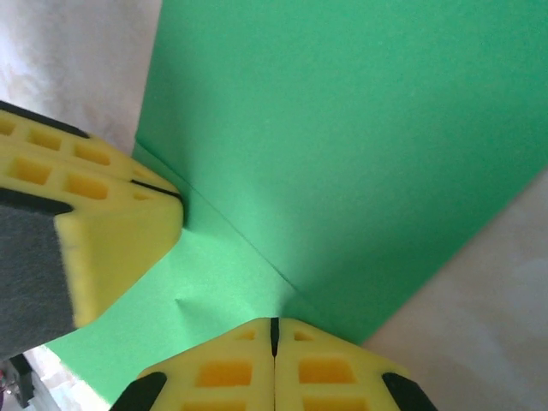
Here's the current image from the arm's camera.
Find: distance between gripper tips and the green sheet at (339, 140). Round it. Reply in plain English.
6 cm away.

